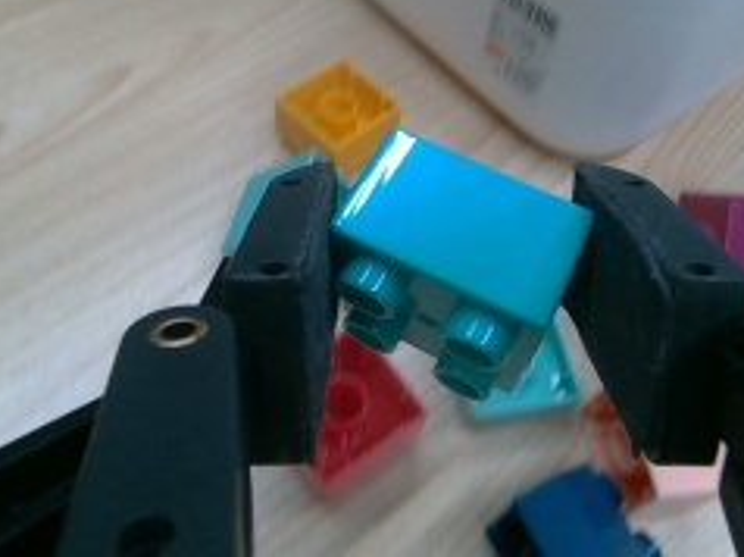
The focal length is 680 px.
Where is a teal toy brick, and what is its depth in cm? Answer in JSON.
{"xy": [457, 242], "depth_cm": 8.9}
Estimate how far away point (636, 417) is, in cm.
7.9
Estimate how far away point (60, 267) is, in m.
0.21
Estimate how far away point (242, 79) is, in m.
0.27
